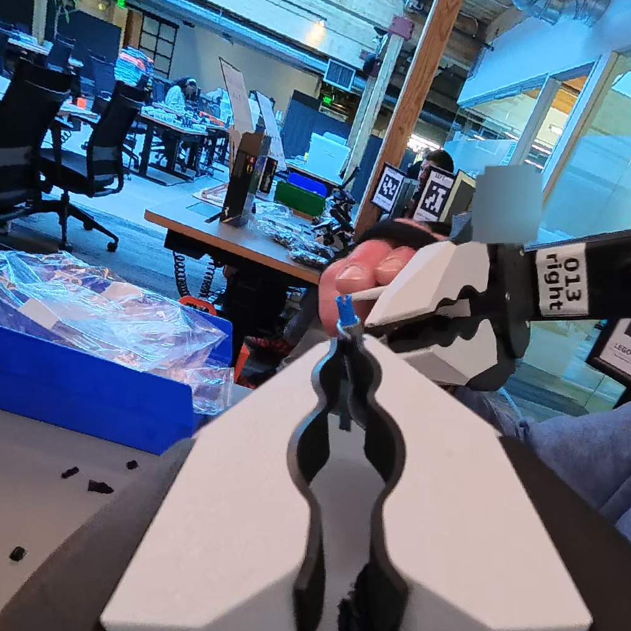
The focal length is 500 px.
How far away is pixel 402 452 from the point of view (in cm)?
8.8

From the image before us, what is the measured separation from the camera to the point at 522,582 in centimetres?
6.1

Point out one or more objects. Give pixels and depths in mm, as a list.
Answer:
- blue bin (44,377): 517 mm
- blue pin (342,311): 155 mm

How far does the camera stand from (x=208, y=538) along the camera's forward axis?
7.1cm

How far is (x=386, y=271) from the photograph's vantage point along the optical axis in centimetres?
23.7

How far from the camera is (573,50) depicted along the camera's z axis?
4.432 m

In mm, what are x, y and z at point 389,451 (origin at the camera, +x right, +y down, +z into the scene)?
(15, 28, 95)

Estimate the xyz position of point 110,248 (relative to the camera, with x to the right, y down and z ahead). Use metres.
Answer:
(-1.329, -0.392, 3.547)

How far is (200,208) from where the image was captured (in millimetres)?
2081

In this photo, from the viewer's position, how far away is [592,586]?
6.0cm

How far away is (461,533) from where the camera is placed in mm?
70
